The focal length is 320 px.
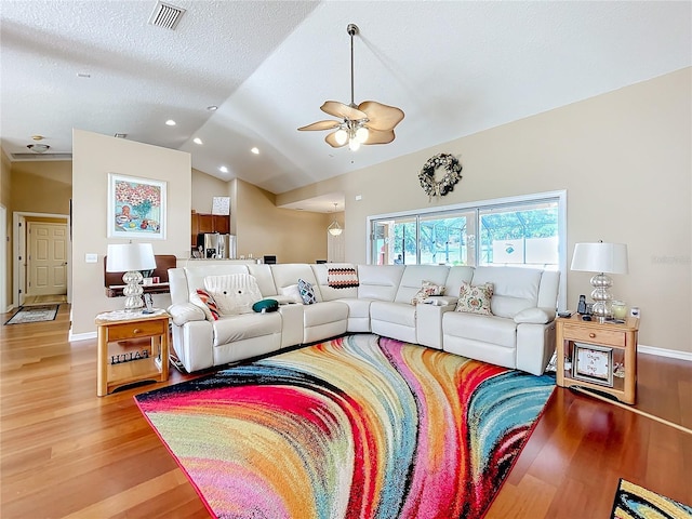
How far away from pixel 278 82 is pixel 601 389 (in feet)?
16.2

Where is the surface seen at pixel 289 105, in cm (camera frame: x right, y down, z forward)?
(-88, -238, 487)

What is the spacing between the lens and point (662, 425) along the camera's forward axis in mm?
2068

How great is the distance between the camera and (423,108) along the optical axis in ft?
14.8

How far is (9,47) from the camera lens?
3.05 meters

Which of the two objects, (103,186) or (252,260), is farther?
(252,260)

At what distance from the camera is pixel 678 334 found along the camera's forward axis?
3.38 m

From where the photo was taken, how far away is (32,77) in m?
3.56

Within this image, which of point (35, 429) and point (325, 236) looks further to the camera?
point (325, 236)

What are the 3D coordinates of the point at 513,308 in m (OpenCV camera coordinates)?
(1.82, 0.54, 3.43)

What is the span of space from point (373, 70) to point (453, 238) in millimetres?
2918

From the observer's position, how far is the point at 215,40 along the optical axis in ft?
10.9

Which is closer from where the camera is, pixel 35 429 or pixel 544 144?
pixel 35 429

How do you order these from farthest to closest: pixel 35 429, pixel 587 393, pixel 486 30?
1. pixel 486 30
2. pixel 587 393
3. pixel 35 429

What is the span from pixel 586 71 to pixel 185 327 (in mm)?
4965

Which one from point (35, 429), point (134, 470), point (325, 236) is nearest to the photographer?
point (134, 470)

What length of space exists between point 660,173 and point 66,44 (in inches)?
248

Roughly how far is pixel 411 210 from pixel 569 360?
11.9ft

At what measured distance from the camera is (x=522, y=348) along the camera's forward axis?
2934 millimetres

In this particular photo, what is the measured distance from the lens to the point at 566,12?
9.31ft

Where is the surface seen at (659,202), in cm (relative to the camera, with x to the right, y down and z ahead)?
(343, -62, 345)

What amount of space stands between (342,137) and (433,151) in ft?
9.71

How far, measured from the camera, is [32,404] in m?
2.32
